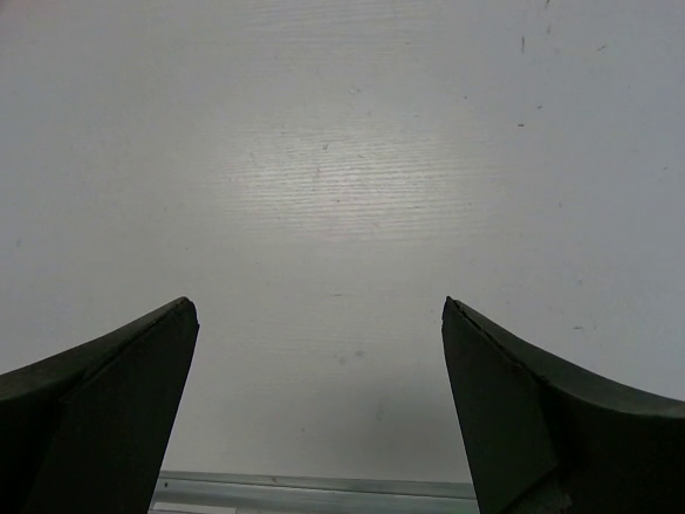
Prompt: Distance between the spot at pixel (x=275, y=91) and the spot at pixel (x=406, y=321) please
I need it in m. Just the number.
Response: 0.229

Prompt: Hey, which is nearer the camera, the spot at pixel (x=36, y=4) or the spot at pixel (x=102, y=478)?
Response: spot at pixel (x=102, y=478)

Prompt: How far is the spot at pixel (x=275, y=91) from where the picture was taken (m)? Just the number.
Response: 0.402

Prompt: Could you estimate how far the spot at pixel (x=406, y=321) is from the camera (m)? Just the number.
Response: 0.385

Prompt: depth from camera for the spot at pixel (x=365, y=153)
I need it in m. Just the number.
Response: 0.394

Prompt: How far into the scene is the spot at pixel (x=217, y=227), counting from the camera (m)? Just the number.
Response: 0.402

